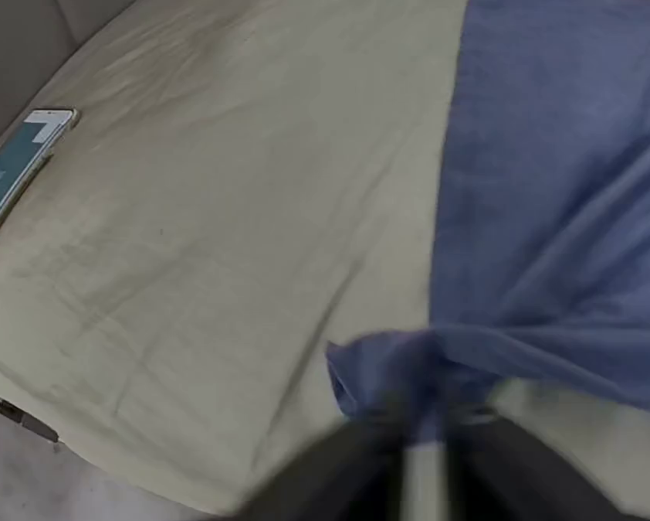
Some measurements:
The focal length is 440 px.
What is the distance between the camera and the spot at (267, 68) (mm)? Answer in a sentence.
Answer:
The spot at (267, 68) lies at roughly 333 mm from the camera.
Estimate the distance from the camera to the spot at (95, 412). Answer in mm. Answer in a sentence.
Answer:
The camera is separated from the spot at (95, 412) by 196 mm.
which one is more distant the spot at (301, 316) or the spot at (137, 8)
Answer in a sentence.
Answer:
Of the spot at (301, 316) and the spot at (137, 8), the more remote from the camera is the spot at (137, 8).
